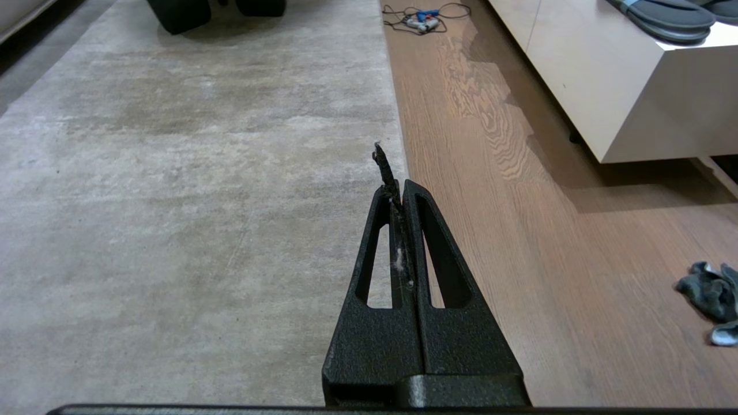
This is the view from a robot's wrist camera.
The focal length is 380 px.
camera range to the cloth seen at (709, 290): 77.4 cm
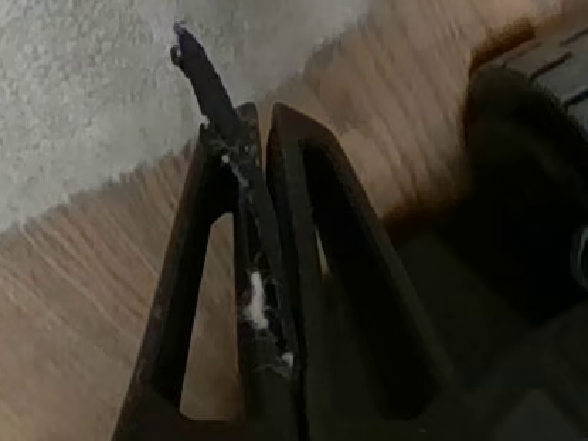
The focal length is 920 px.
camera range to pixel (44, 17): 35.8 cm
